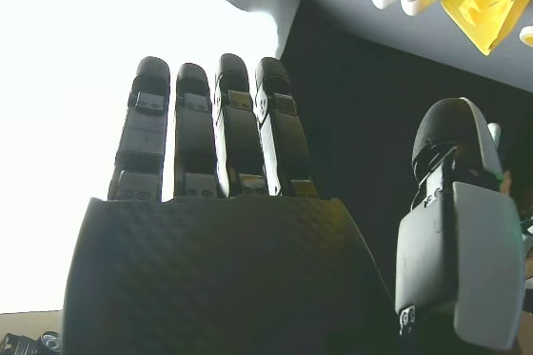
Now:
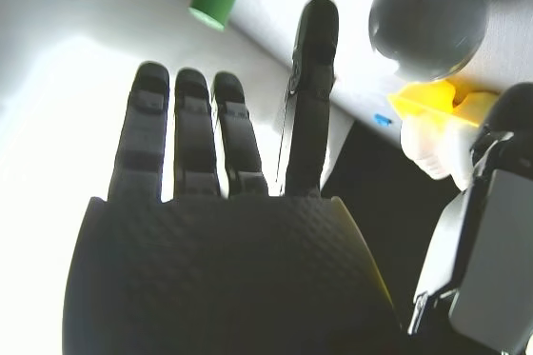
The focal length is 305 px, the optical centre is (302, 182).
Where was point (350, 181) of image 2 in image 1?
[306, 68]
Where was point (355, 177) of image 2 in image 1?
[311, 64]
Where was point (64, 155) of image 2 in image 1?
out of view
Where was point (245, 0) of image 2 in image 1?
out of view
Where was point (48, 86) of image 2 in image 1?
out of view
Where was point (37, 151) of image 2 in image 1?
out of view
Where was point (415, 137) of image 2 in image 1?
out of view
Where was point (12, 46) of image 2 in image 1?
out of view
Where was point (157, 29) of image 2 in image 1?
out of view
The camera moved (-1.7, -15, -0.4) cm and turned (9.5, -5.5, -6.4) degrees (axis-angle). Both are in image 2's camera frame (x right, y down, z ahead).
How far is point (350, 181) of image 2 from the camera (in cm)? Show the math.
Match in image 1: (306, 68)
Lens distortion: small
Corrected for the turn = (306, 68) rotated by (-9.5, 5.5, 6.4) degrees = (344, 125)
Disparity in y = 125 - 181 = -56 px
Pixels from centre = 125 - 182 = -57 px
Depth = (focal length * move down - pixels from centre * move ahead) / disparity = (305 * (-15) - (-57) * (-0.4)) / (-56) = (-4575 - 22.8) / (-56) = -4597.8 / (-56) = 82.1 cm
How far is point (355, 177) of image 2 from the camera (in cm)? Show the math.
Match in image 1: (311, 64)
Lens distortion: small
Corrected for the turn = (311, 64) rotated by (-9.5, 5.5, 6.4) degrees = (349, 121)
Disparity in y = 121 - 177 = -56 px
Pixels from centre = 121 - 182 = -61 px
Depth = (focal length * move down - pixels from centre * move ahead) / disparity = (305 * (-15) - (-61) * (-0.4)) / (-56) = (-4575 - 24.4) / (-56) = -4599.4 / (-56) = 82.1 cm
